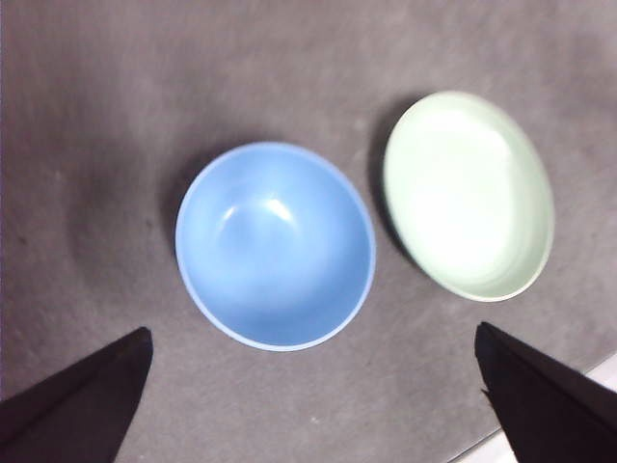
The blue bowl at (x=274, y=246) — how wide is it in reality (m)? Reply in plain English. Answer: 0.137 m, roughly.
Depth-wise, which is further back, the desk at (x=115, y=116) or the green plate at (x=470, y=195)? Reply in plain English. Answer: The more distant is the green plate.
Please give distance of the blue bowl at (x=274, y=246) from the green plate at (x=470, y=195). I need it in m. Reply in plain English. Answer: Looks like 0.215 m.
